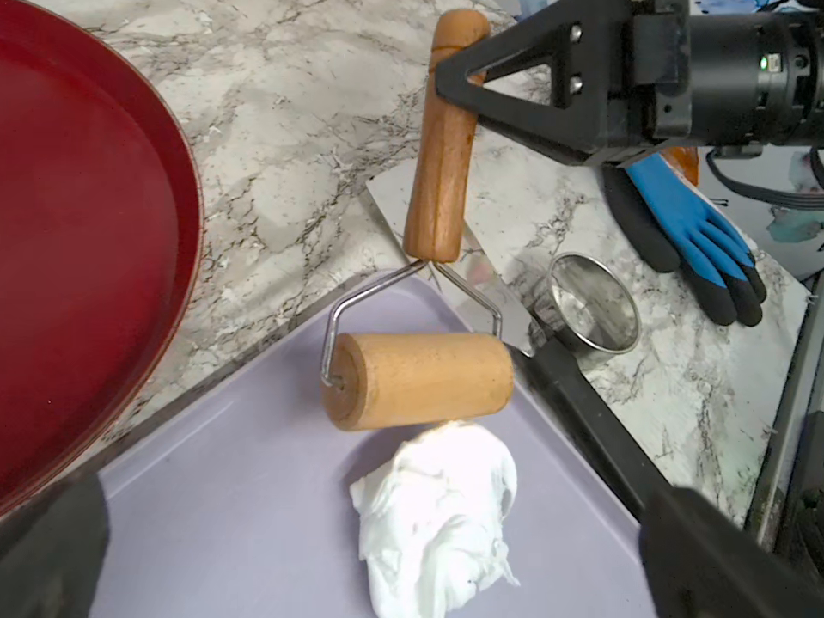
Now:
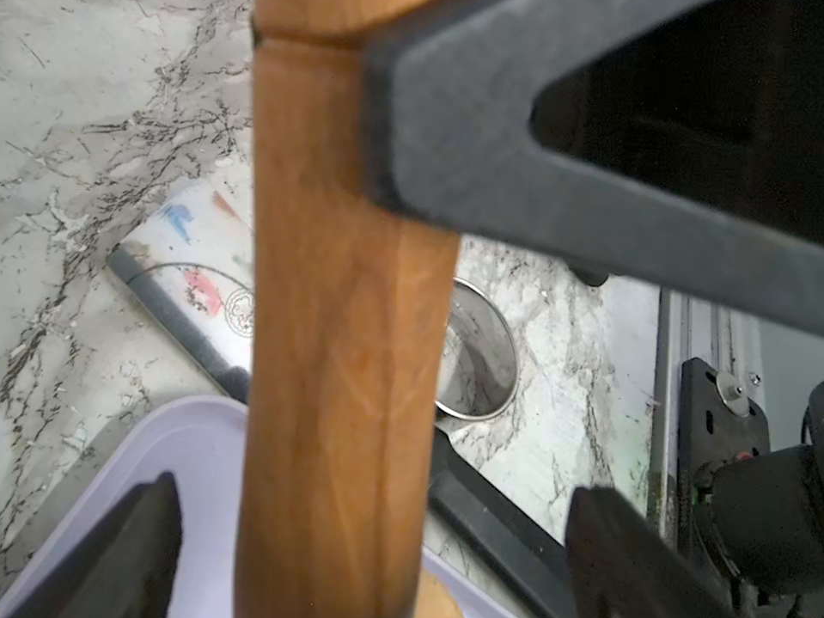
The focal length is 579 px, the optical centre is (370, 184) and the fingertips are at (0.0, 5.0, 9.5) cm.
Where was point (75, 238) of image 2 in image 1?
[344, 174]
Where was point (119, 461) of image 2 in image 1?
[360, 291]
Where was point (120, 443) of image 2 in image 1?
[358, 285]
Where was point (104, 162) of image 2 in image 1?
[364, 138]
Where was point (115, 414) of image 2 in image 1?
[358, 272]
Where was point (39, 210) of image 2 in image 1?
[327, 153]
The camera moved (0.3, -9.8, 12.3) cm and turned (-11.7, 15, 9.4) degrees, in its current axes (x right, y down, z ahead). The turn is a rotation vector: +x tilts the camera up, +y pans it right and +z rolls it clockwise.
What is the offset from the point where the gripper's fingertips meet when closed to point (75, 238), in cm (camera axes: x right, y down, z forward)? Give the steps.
Match in image 1: (344, 174)
Lens distortion: small
Corrected for the turn = (344, 174) rotated by (11.7, -15, -9.4) degrees = (173, 68)
Shift in y = 68 − 238 = -170 px
Pixels from centre = 68 − 184 = -116 px
Depth = (focal length × move down − pixels from centre × move ahead) / shift = (579 × (-9.8) − (-116) × 12.3) / (-170) = (-5674.2 − (-1426.8)) / (-170) = -4247.4 / (-170) = 25.0 cm
Right of the camera ≈ -12.9 cm
Down from the camera ≈ 2.2 cm
Offset = (right, down, depth) − fingertips = (-12.9, 2.2, 25.0) − (0.0, 5.0, 9.5) = (-12.9, -2.8, 15.5) cm
Would the fingertips close on that exact spot? no
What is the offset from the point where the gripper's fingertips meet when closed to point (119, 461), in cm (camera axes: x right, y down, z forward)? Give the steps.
Match in image 1: (360, 291)
Lens distortion: small
Corrected for the turn = (360, 291) rotated by (11.7, -15, -9.4) degrees = (214, 186)
Shift in y = 186 − 461 = -275 px
Pixels from centre = 186 − 184 = 2 px
Depth = (focal length × move down − pixels from centre × move ahead) / shift = (579 × (-9.8) − 2 × 12.3) / (-275) = (-5674.2 − 24.6) / (-275) = -5698.8 / (-275) = 20.7 cm
Right of the camera ≈ -9.0 cm
Down from the camera ≈ 9.3 cm
Offset = (right, down, depth) − fingertips = (-9.0, 9.3, 20.7) − (0.0, 5.0, 9.5) = (-9.0, 4.3, 11.2) cm
Would the fingertips close on that exact spot? no
